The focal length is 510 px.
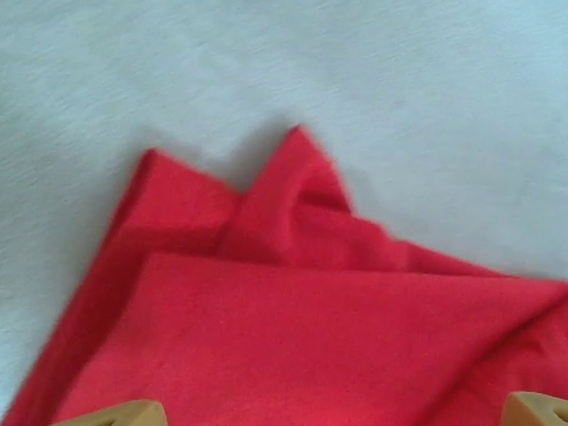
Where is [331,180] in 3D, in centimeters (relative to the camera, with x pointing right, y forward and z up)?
(1.3, 14.1, 0.9)

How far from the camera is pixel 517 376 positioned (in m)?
0.203

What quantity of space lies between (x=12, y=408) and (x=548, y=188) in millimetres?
216

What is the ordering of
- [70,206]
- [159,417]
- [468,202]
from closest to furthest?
1. [159,417]
2. [70,206]
3. [468,202]

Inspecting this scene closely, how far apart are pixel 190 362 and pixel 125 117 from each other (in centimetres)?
6.0

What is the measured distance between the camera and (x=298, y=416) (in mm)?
147

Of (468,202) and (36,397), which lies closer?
(36,397)

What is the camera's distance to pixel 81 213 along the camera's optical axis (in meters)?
0.115

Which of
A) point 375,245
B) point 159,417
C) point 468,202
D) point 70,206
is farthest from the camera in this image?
point 468,202

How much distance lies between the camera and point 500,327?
0.199 metres

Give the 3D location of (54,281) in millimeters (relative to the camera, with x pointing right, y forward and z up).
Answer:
(-50, 115, -15)

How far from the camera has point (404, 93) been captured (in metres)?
0.159

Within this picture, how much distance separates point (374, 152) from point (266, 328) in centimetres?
6.3

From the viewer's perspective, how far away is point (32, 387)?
117 mm

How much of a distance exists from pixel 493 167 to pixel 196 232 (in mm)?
126

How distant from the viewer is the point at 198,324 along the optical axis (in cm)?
12.5

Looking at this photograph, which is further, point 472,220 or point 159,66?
point 472,220

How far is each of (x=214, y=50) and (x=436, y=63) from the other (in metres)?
0.078

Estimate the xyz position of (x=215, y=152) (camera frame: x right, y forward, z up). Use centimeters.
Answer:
(-1.7, 12.9, 1.5)

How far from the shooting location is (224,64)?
0.124 meters

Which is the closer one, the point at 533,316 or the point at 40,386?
the point at 40,386

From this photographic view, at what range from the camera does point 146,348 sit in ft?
0.394
